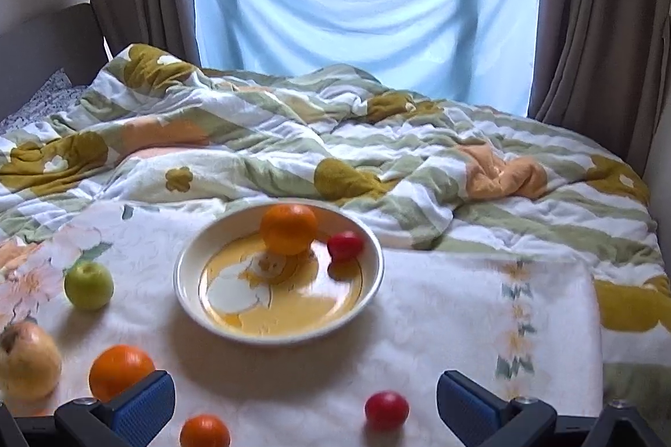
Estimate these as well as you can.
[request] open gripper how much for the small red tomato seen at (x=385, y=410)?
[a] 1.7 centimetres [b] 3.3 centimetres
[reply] [b] 3.3 centimetres
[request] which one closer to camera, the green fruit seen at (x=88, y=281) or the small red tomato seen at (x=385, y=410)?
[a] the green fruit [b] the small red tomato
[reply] [b] the small red tomato
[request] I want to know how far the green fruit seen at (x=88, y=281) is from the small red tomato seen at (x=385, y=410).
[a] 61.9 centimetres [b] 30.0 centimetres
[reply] [b] 30.0 centimetres
